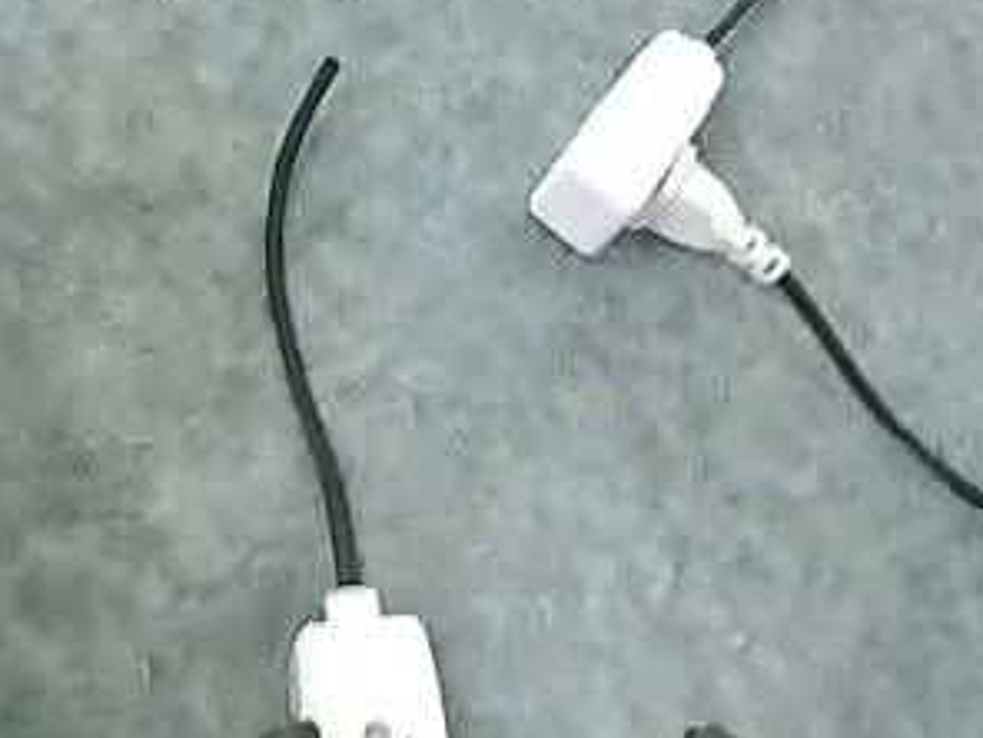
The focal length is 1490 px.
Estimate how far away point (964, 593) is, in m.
0.363
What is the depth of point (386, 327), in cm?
34.1
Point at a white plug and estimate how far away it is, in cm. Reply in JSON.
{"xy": [629, 171], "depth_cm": 33.1}
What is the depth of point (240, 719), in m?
0.314
